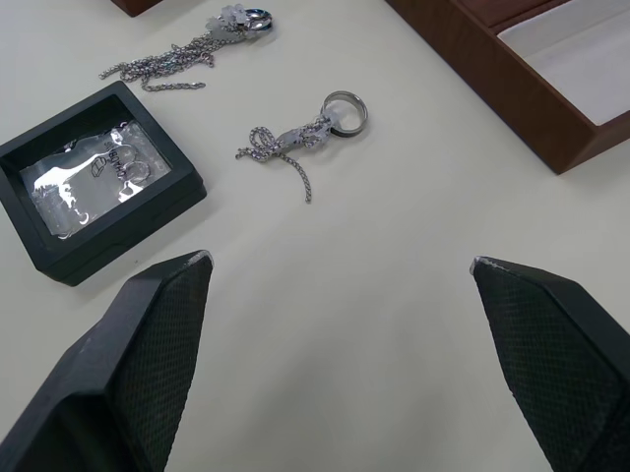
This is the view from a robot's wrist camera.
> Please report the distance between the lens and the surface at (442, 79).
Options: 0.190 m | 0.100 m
0.190 m
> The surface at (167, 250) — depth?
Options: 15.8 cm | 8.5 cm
15.8 cm
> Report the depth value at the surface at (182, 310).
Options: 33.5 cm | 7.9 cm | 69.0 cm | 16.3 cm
7.9 cm
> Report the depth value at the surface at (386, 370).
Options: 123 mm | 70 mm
123 mm
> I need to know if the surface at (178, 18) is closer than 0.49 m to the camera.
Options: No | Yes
Yes
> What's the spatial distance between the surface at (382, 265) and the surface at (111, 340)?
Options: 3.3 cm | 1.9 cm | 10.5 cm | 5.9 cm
10.5 cm
